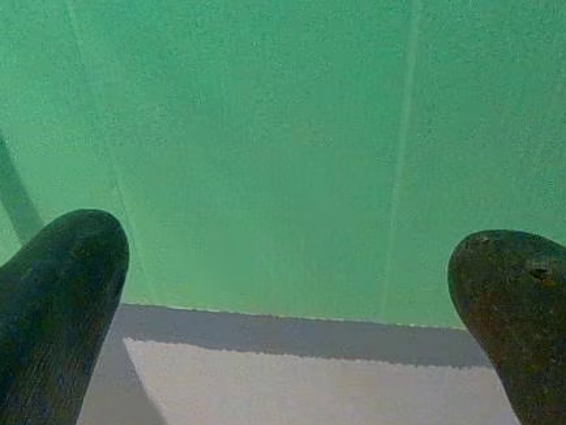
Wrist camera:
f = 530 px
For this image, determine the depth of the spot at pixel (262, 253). ~9.2 inches
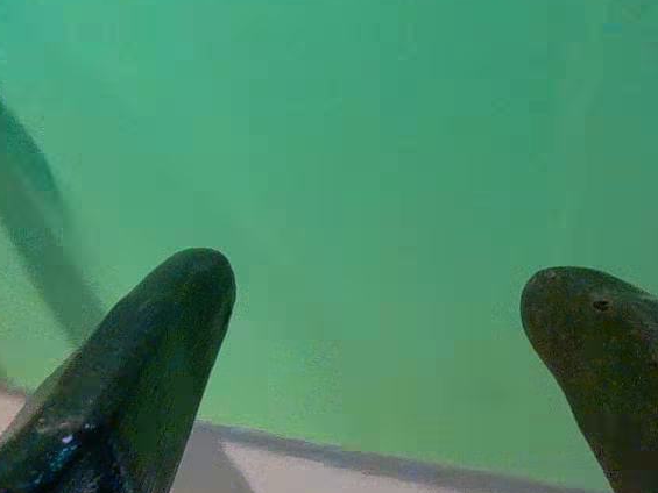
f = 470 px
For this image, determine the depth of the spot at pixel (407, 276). ~6.7 inches
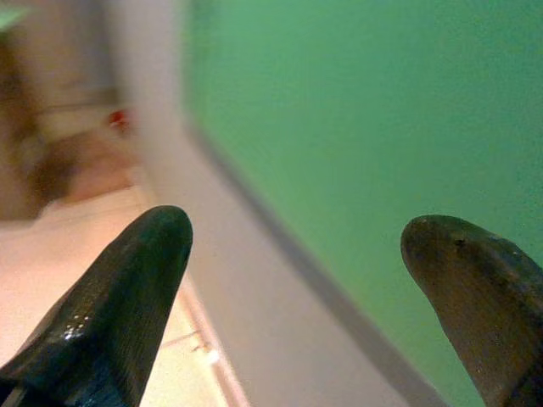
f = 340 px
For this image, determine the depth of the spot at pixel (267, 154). ~11.3 inches
